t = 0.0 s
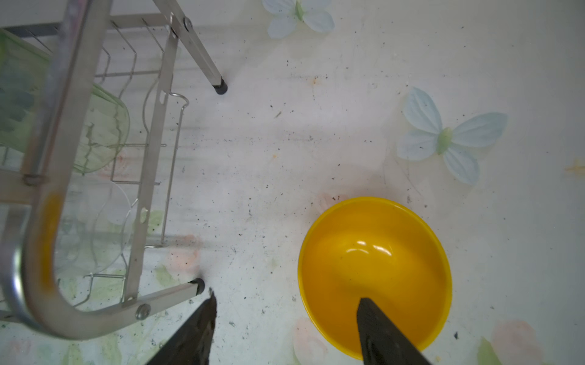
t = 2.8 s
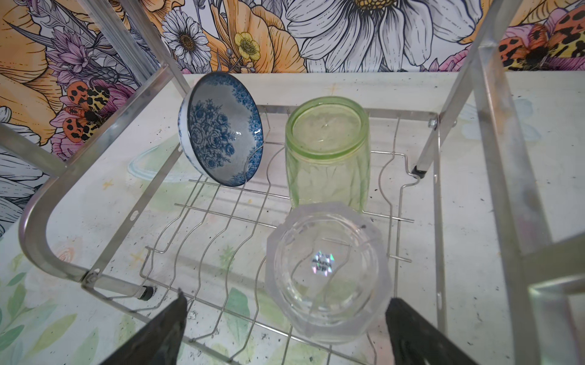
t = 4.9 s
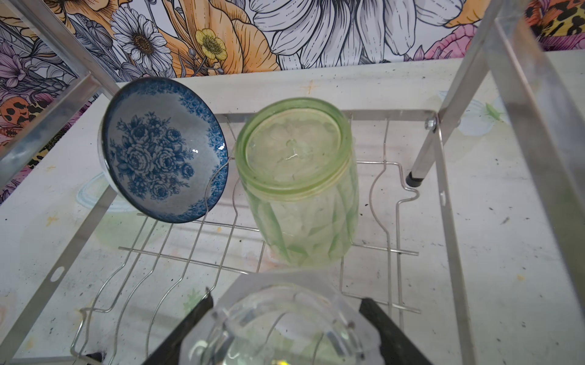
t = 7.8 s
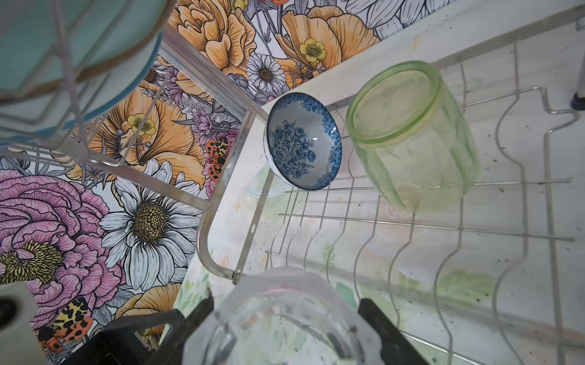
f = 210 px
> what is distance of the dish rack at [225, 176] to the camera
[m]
0.280 meters
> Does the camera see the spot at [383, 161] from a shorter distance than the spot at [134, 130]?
Yes
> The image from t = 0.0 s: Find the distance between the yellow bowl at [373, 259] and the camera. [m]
0.205 meters
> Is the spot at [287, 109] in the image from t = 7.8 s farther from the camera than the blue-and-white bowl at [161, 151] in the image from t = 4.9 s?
Yes
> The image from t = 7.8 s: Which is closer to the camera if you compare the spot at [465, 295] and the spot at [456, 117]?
The spot at [456, 117]
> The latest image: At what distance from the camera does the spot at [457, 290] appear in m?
0.186 meters
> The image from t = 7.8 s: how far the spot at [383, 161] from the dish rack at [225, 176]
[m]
0.203 meters
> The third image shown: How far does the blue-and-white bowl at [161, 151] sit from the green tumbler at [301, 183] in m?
0.187 meters
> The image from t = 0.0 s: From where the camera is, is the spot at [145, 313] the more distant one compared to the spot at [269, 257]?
No
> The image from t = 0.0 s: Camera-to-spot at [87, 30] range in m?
0.106 meters
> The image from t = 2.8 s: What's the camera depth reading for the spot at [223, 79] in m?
0.231 meters
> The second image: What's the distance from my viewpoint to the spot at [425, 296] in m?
0.210 meters
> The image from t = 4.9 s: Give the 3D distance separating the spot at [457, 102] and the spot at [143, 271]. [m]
0.348 meters
